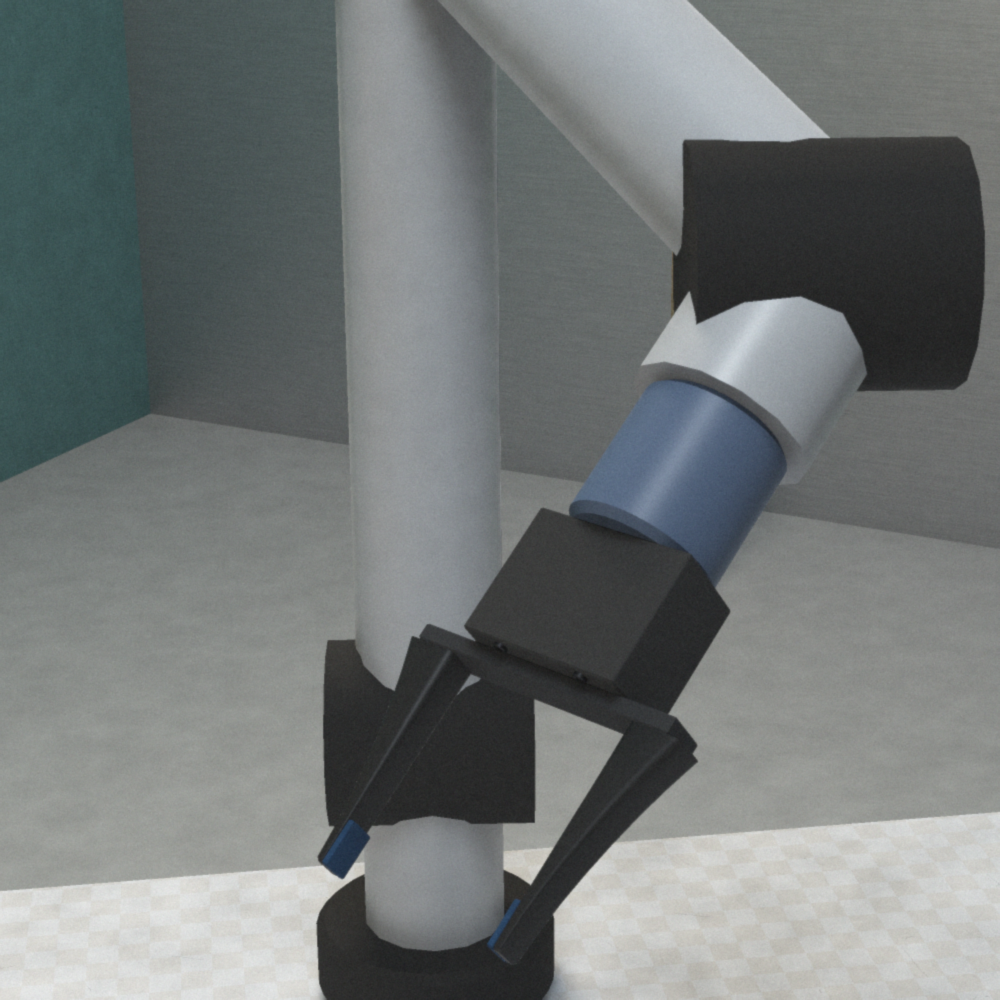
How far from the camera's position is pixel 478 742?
3.141 ft

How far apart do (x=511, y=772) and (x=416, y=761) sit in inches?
1.66

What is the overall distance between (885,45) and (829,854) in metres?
2.242

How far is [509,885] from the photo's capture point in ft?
3.465

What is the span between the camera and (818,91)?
3256mm

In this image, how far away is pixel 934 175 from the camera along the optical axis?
0.712m

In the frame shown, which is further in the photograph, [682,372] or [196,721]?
[196,721]

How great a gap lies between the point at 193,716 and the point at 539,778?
482 mm

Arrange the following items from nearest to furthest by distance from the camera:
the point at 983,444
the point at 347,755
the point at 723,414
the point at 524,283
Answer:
the point at 723,414, the point at 347,755, the point at 983,444, the point at 524,283

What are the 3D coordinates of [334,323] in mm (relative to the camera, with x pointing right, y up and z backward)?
(-289, 308, -3790)

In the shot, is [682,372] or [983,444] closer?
[682,372]

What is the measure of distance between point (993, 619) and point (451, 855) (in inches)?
87.50

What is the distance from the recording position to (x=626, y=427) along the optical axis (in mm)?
709

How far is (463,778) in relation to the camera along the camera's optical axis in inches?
37.81

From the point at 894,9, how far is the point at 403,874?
242.9 cm

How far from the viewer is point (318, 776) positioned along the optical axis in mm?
2649

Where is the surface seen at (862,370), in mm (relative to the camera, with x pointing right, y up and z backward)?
(121, 43, -723)

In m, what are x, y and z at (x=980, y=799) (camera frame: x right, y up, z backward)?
(0.571, -0.356, -2.576)

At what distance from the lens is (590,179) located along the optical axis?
136.84 inches

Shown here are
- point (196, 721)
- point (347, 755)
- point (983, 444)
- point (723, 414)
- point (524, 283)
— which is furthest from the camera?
point (524, 283)

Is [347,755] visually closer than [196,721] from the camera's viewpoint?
Yes

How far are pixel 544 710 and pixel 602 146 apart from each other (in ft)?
6.827

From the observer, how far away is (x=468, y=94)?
0.889 m
